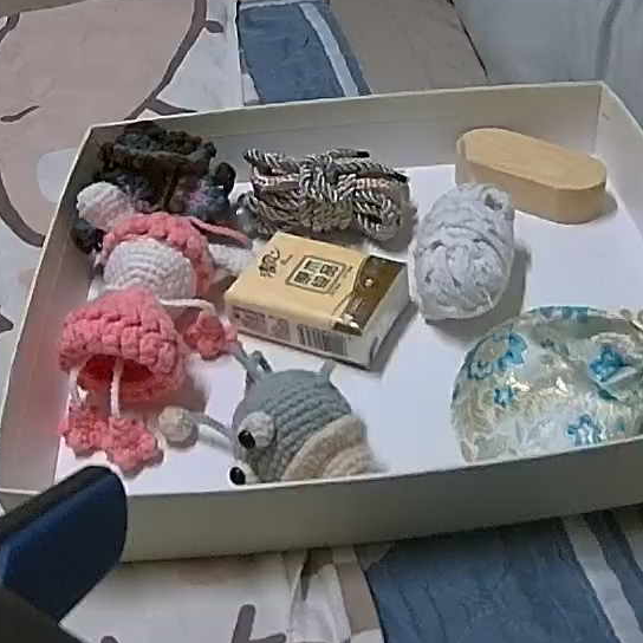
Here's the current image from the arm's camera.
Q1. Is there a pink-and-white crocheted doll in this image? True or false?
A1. true

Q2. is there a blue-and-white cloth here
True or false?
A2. true

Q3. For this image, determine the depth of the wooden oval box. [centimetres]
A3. ~49.3 cm

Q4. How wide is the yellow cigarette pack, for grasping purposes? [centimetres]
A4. ~7.8 cm

